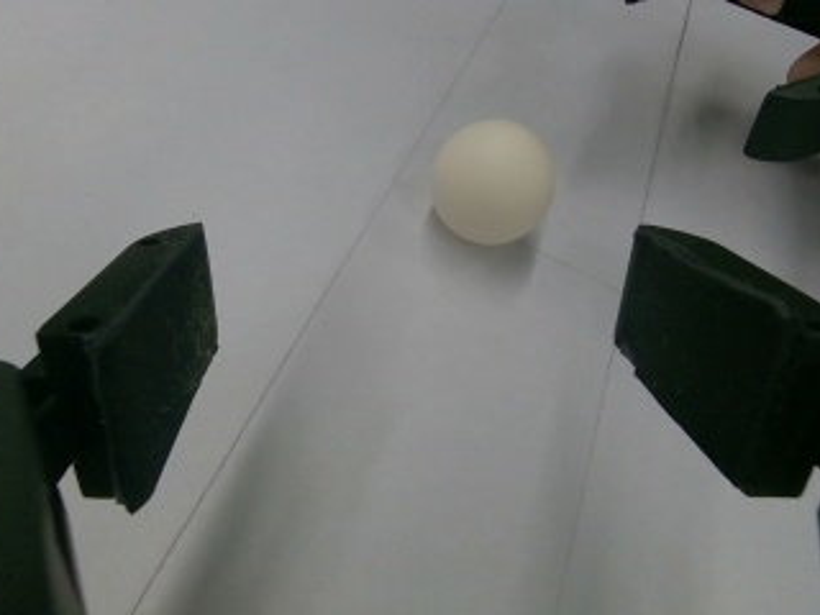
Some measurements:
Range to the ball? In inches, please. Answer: 6.5 inches
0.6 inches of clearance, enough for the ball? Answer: Nope
